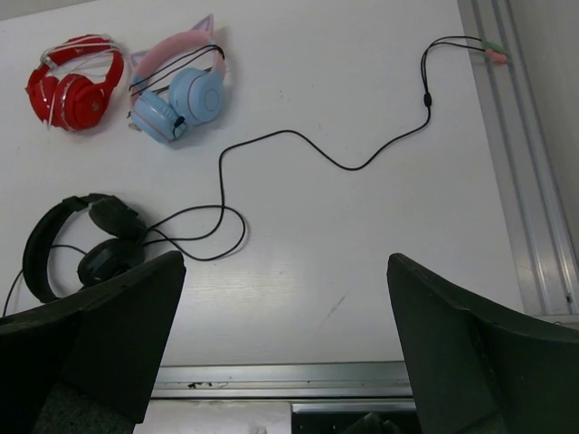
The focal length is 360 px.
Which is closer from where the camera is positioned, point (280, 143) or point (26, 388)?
point (26, 388)

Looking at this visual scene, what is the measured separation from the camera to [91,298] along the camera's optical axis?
9.2 cm

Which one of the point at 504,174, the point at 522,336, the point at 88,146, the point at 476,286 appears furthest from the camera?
the point at 88,146

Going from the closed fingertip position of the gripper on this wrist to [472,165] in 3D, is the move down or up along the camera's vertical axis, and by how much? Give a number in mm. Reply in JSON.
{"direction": "up", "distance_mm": 87}

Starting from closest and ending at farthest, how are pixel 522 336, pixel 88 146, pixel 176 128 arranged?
pixel 522 336
pixel 176 128
pixel 88 146

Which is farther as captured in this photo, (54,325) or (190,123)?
(190,123)

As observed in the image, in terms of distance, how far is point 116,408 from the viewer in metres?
0.096

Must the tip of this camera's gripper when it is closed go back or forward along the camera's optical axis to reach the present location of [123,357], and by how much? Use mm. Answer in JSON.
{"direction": "back", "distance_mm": 49}

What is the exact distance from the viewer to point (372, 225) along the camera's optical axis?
491 mm

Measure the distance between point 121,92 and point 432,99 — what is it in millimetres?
532

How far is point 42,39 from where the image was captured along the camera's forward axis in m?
0.709

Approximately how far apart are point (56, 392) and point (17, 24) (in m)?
0.953

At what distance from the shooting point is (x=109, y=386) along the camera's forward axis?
9.2cm

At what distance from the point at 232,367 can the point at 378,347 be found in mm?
195

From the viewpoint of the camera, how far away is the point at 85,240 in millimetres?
566

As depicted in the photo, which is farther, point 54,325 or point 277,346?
point 277,346

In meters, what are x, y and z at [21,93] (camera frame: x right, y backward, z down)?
(-0.535, -0.680, -0.234)

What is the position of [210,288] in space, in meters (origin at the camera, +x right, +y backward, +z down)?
(-0.125, -0.508, 0.107)

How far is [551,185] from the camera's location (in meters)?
0.481

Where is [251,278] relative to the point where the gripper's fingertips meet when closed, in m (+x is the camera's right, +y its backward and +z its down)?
(-0.058, -0.352, 0.071)

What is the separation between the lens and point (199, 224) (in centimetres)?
53.7

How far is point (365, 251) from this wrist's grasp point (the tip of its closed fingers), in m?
0.349

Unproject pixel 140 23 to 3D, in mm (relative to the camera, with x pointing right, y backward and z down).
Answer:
(-301, -673, -365)

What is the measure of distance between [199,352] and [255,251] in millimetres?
157

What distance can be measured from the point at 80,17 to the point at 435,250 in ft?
2.628

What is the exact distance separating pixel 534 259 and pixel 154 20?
0.752 meters

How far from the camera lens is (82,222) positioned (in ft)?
1.888
